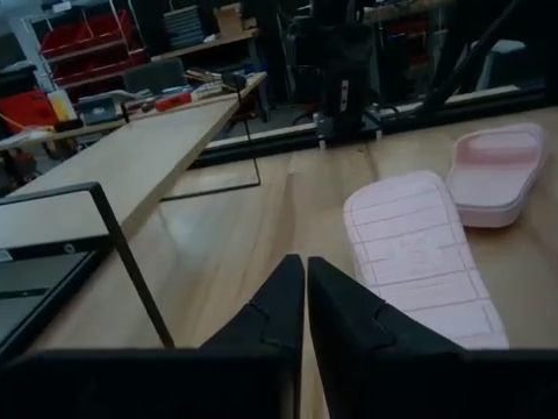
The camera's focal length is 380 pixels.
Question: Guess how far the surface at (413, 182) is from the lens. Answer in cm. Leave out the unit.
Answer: 37.4

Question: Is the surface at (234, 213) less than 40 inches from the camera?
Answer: Yep

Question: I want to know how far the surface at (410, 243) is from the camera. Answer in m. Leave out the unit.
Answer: 0.310

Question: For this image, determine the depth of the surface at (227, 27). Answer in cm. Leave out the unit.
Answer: 361.3

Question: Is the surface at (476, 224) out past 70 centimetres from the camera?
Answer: Nope

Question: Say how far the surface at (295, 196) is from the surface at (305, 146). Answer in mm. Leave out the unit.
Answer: 206

